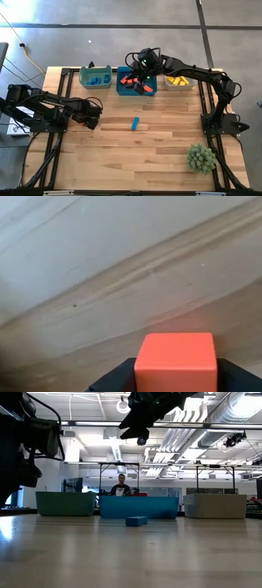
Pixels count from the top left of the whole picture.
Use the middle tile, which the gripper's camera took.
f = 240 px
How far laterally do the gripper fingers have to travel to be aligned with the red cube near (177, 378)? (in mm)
3 millimeters left.
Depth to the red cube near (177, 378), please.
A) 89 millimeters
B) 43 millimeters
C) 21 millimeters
A
